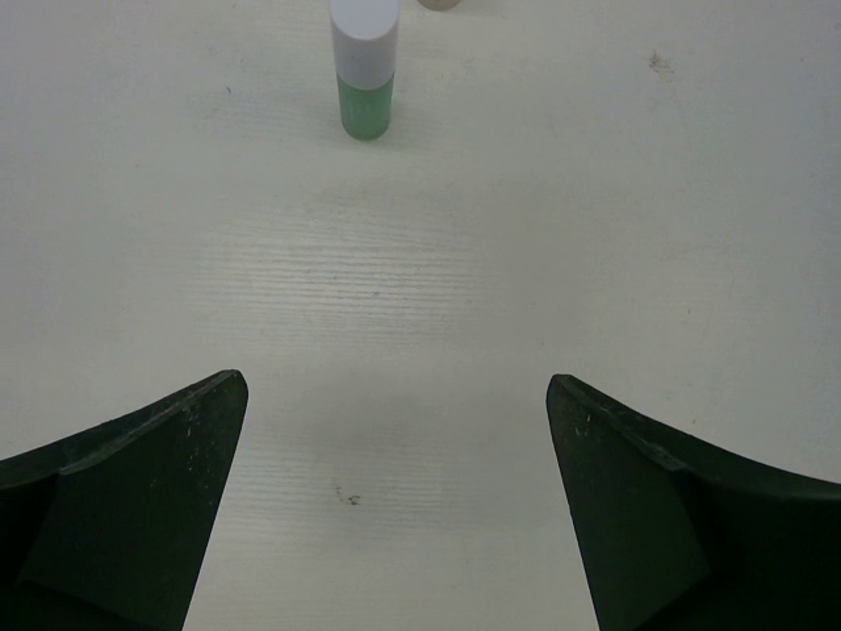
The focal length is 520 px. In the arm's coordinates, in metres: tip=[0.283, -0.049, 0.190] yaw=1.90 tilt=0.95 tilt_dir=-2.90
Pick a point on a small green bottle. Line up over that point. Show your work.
Small green bottle: at (363, 23)
Spot straight below the gripper: (372, 368)
Offset right in the picture ≈ -0.010 m
Offset up in the picture ≈ 0.146 m
Picture right, in the arm's axes = (cos(yaw), sin(yaw)) = (cos(1.90), sin(1.90)) = (-0.323, 0.946)
Picture up, in the arm's axes = (-sin(yaw), cos(yaw)) = (-0.946, -0.323)
Move = offset right * picture right + offset up * picture up = -0.010 * (-0.323, 0.946) + 0.146 * (-0.946, -0.323) = (-0.135, -0.057) m
Goal = tip + move = (0.283, -0.049) + (-0.135, -0.057) = (0.148, -0.106) m
Length of the move = sqrt((-0.135)^2 + (-0.057)^2) = 0.147 m
Lined up before the move (within 0.02 m)? 0.147 >= 0.02, so no
